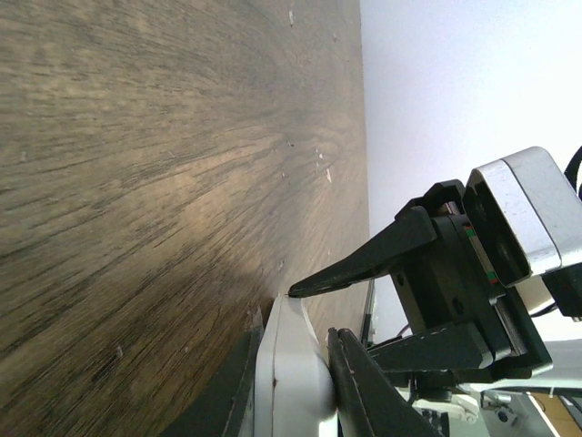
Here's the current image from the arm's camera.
Input: Say the depth of pixel column 354, row 59.
Output: 56 centimeters.
Input: What's the depth of pixel column 460, row 76 in this frame?
Output: 68 centimeters.
Input: what depth is pixel column 25, row 355 at
Output: 6 centimeters.
